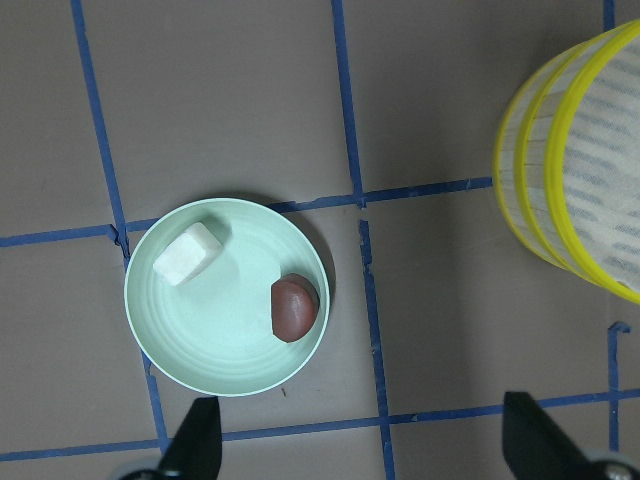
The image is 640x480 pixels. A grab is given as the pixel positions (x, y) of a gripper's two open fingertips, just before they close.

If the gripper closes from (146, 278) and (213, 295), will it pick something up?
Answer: No

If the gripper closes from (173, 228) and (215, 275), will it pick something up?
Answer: Yes

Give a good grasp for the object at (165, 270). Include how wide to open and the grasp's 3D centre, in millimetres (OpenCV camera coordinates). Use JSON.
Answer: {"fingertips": [[171, 230], [215, 273]], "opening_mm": 59, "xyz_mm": [-126, 10, 452]}

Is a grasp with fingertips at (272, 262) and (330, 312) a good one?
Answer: No

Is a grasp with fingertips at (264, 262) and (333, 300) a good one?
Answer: No

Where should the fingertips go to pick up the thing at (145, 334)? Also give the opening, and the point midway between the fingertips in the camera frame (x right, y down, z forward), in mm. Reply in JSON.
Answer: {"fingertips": [[257, 295], [334, 259]], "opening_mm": 83, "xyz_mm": [-26, 35, 450]}

